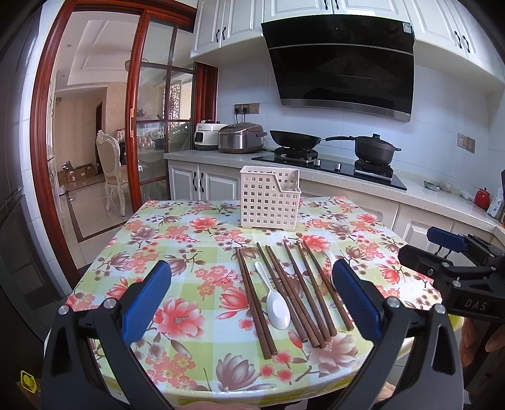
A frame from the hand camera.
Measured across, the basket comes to 14.2 cm.
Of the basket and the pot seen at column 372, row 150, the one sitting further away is the pot.
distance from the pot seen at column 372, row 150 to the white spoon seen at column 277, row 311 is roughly 88.4 cm
